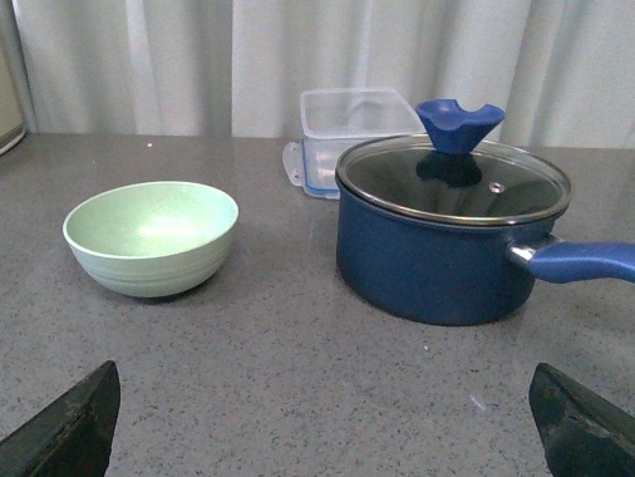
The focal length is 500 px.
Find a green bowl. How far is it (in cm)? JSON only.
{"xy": [149, 239], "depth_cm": 44.7}
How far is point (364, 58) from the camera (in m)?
0.69
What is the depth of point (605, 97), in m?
0.69
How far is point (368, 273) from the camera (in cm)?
37.3
